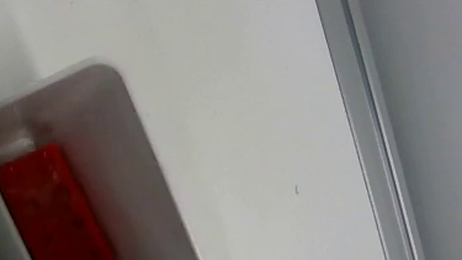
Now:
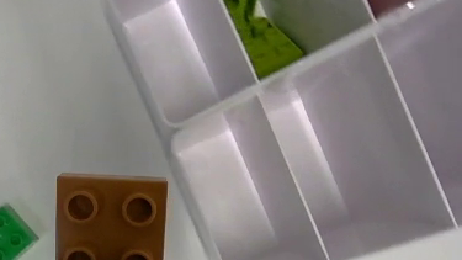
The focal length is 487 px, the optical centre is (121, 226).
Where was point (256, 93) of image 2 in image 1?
out of view
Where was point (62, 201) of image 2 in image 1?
moved
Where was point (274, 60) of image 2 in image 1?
out of view
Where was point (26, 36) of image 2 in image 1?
out of view
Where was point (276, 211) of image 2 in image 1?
out of view
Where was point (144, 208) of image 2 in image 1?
moved
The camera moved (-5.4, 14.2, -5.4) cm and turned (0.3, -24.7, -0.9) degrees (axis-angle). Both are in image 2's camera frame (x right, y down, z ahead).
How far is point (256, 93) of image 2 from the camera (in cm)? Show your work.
Match in image 1: out of view, so can't triangulate
Estimated depth ≈ 23.7 cm
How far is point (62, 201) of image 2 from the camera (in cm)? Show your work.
Match in image 1: it moved, so can't triangulate
Estimated depth ≈ 13.5 cm
